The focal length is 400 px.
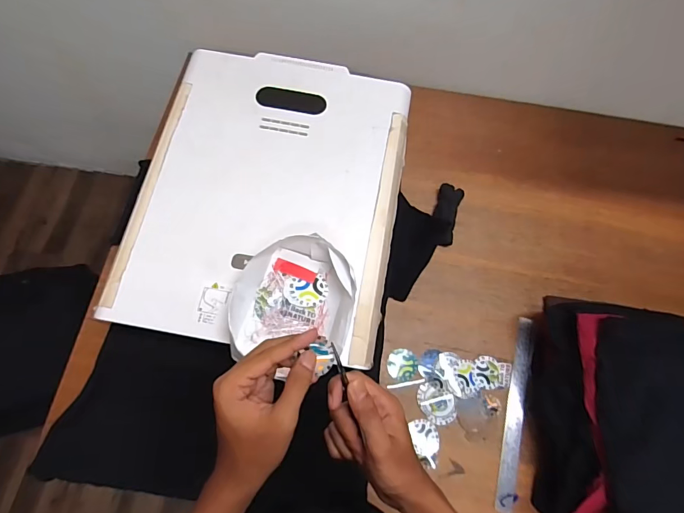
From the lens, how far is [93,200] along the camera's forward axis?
5.611 feet

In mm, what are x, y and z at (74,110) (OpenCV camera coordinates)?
(-1160, -633, 1717)

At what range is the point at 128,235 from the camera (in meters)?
0.620

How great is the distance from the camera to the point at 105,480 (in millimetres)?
679

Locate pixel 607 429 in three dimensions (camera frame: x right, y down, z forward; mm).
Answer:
(369, 241, 575)

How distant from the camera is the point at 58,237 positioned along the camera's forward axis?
1650 mm

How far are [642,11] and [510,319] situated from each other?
695mm

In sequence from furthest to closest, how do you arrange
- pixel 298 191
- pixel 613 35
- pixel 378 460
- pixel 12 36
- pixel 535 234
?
pixel 12 36 → pixel 613 35 → pixel 535 234 → pixel 298 191 → pixel 378 460

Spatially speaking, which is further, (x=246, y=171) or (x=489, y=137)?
(x=489, y=137)

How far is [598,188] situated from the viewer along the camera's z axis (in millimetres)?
890

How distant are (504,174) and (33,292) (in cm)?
120.8

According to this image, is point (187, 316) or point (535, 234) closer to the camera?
point (187, 316)

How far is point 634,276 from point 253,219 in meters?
0.754

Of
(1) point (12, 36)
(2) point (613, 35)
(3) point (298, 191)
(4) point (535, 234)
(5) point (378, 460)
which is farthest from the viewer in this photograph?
(1) point (12, 36)

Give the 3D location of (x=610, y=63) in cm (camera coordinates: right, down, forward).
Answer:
(61.9, -44.6, 95.1)

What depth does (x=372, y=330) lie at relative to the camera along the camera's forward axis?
599mm

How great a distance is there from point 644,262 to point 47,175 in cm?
209.9

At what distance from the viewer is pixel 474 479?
676mm

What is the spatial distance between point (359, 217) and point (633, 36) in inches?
29.97

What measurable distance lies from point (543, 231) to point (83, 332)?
2.919ft

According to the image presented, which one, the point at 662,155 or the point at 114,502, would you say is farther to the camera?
the point at 114,502

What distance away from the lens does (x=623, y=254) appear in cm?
84.1

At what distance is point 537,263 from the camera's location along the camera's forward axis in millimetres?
803
